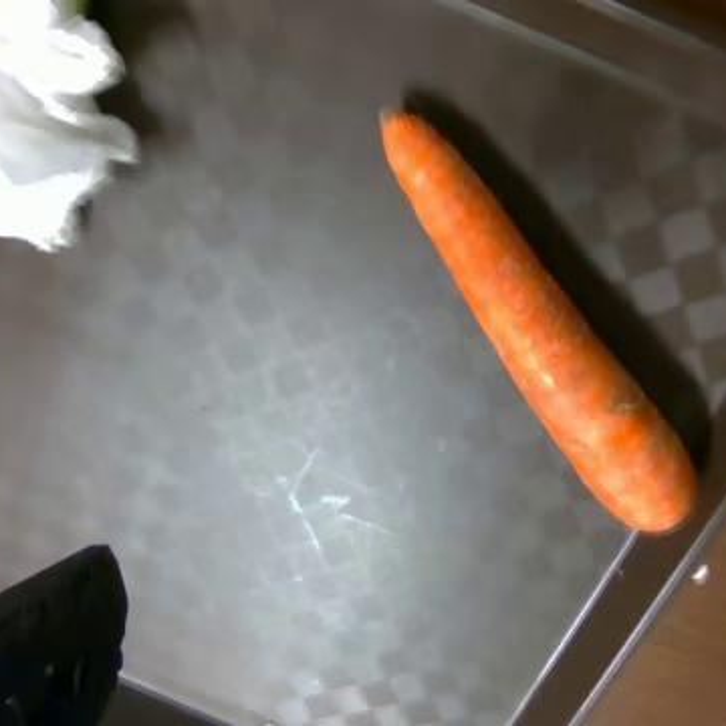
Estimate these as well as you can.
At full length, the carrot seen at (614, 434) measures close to 13.3 cm.
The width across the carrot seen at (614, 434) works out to 2.3 cm.
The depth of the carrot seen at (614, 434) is 17.3 cm.
